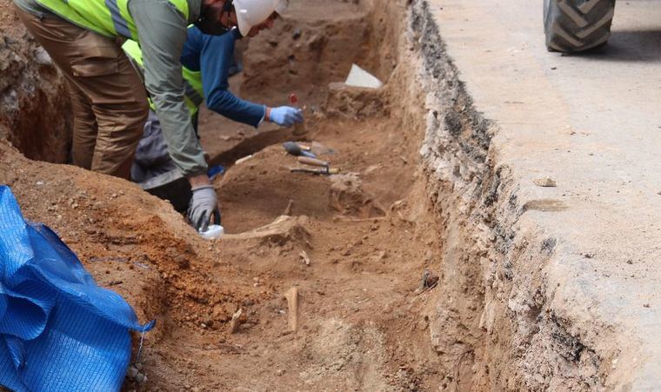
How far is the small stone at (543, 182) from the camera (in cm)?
256.8
